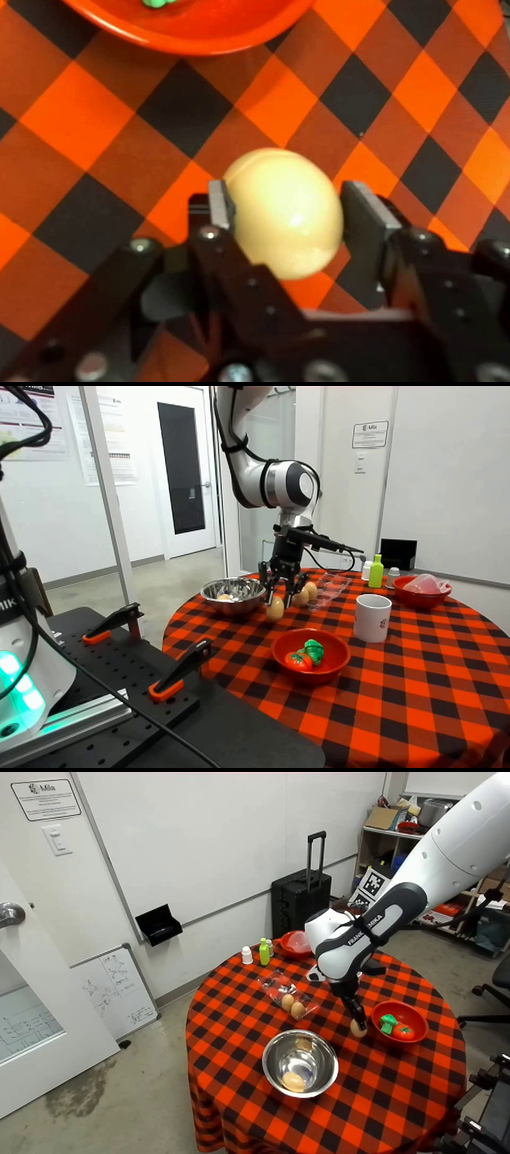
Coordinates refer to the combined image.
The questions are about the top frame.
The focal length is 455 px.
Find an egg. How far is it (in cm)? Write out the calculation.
Location: (286, 220)
Endpoints: (273, 148), (299, 279)
Apparent span = √((299 − 273)² + (279 − 148)²) = 134 px
Physical span ≈ 4.7 cm
Distance = focal length × physical span / apparent span = 455 × 4.7 / 134 = 16.0 cm
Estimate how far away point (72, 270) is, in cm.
22.6
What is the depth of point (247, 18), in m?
0.222
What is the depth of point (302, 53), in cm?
27.4
